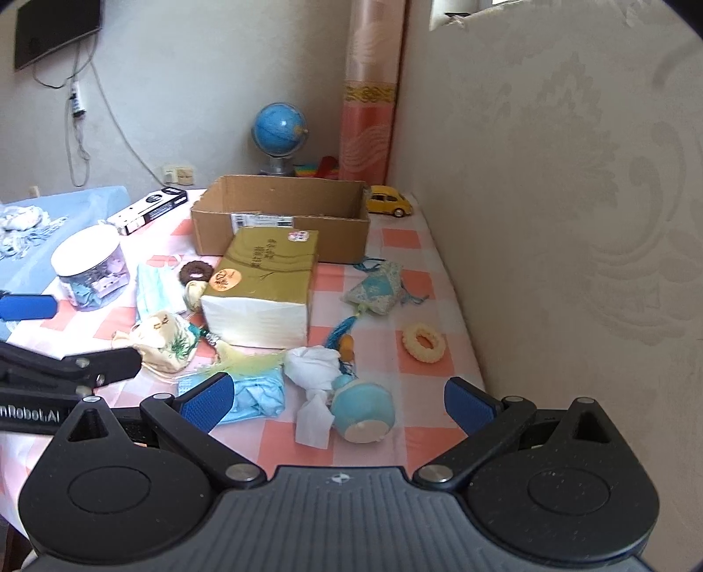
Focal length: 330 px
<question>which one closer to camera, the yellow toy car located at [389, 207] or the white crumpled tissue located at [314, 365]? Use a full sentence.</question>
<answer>Out of the yellow toy car located at [389, 207] and the white crumpled tissue located at [314, 365], closest to the camera is the white crumpled tissue.</answer>
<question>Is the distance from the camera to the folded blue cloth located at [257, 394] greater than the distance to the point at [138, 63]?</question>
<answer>Nope</answer>
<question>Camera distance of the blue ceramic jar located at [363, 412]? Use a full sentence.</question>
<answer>In this image, the depth of the blue ceramic jar located at [363, 412] is roughly 21 cm.</answer>
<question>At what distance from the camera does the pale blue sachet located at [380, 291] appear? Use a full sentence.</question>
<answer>The image puts the pale blue sachet located at [380, 291] at a depth of 35 cm.</answer>
